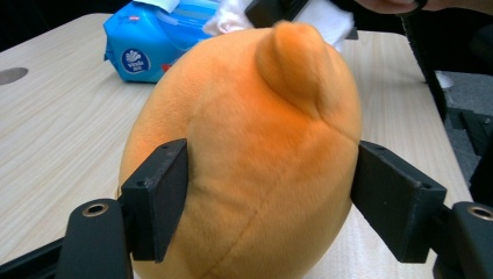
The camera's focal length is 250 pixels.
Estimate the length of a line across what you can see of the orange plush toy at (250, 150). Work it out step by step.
Physical span: about 8.6 cm
Edge pixels: (124, 150), (357, 150)
Apparent span = 357 - 124 = 233 px
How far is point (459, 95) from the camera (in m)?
1.287
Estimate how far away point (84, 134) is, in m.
0.243
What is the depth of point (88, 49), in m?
0.386
